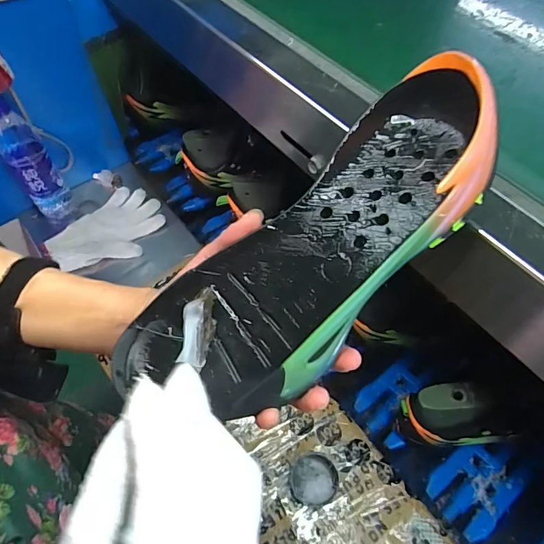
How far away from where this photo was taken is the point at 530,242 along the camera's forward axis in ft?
0.858

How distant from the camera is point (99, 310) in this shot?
0.309 m

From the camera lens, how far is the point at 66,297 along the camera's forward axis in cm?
30.9

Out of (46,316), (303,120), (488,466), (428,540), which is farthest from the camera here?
(488,466)

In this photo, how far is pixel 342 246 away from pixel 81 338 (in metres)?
0.207

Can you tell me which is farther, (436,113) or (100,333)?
(100,333)

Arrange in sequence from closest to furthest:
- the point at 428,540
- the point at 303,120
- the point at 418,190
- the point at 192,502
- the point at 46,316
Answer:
the point at 192,502 < the point at 418,190 < the point at 46,316 < the point at 303,120 < the point at 428,540

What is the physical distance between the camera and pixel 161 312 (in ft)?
0.926

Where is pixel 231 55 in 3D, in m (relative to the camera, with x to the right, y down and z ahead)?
(-0.040, -0.209, 0.396)

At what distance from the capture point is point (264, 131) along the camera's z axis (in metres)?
0.419

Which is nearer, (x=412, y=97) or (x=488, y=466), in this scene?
(x=412, y=97)

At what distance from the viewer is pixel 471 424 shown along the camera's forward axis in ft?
1.676

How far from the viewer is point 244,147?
739 millimetres

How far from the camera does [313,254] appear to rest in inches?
10.25

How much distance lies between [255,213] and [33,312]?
0.185 meters

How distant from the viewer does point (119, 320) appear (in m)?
0.306

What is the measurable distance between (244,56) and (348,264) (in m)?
0.246

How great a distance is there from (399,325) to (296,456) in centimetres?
22.7

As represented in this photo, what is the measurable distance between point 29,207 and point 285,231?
0.675 meters

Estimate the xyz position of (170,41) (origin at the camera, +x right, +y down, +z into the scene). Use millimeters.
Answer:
(-117, -268, 474)

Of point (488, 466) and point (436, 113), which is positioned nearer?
point (436, 113)

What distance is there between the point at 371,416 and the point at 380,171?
441 mm

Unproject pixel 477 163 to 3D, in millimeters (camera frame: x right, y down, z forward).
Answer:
(107, -57, 213)
